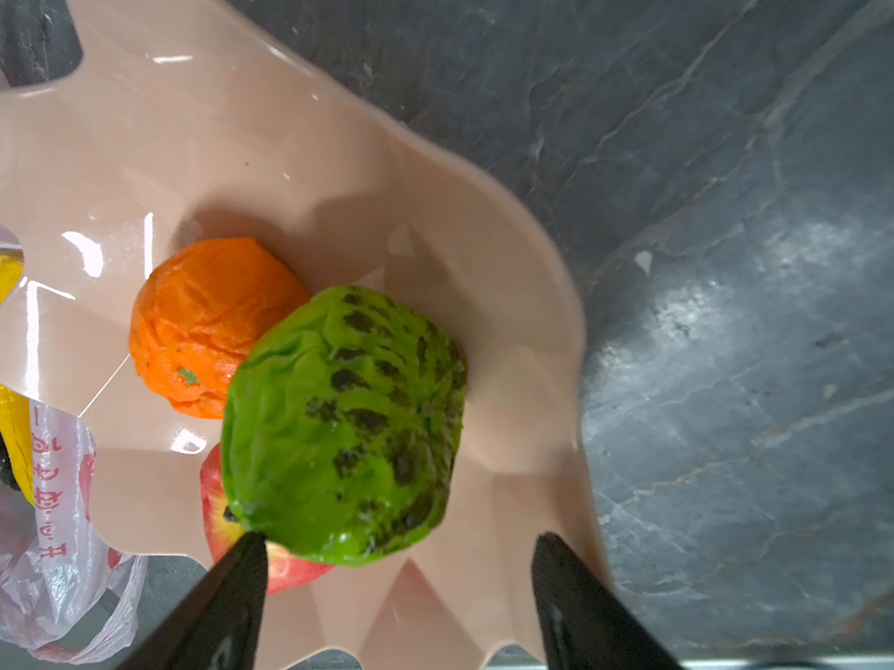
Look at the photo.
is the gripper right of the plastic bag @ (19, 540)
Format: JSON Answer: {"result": true}
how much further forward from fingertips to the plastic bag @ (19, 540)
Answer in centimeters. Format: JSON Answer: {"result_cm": 14.6}
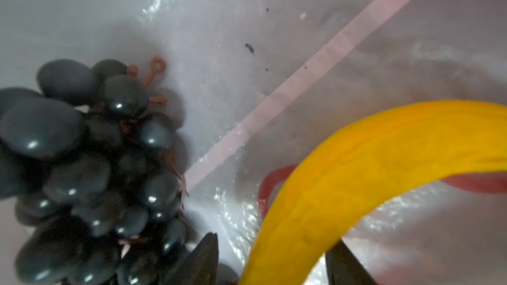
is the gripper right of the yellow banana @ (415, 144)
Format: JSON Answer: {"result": false}
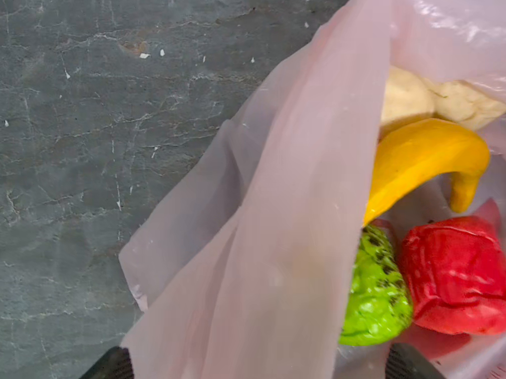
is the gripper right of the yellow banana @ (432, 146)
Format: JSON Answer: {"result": false}
